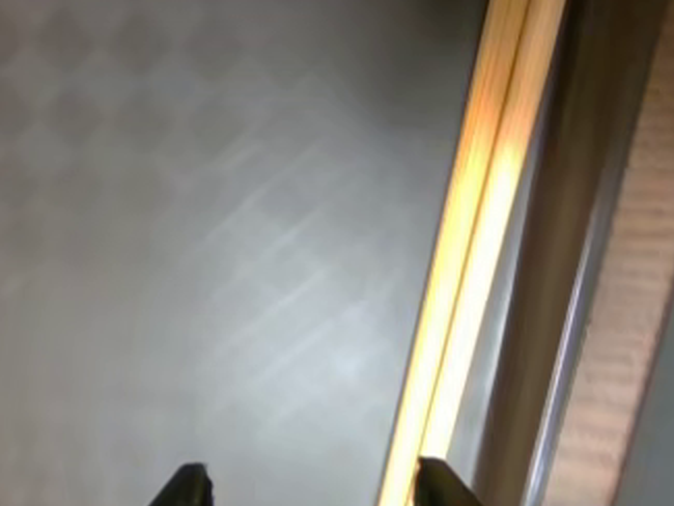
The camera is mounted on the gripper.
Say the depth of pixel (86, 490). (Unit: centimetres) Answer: Its depth is about 20.9 centimetres.
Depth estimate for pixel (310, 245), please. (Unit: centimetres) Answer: Roughly 16.7 centimetres.
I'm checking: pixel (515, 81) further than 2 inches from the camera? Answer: yes
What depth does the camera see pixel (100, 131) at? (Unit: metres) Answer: Its depth is about 0.163 metres.
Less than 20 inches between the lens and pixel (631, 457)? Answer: yes
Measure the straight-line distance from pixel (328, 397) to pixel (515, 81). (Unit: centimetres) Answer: My estimate is 9.4 centimetres.
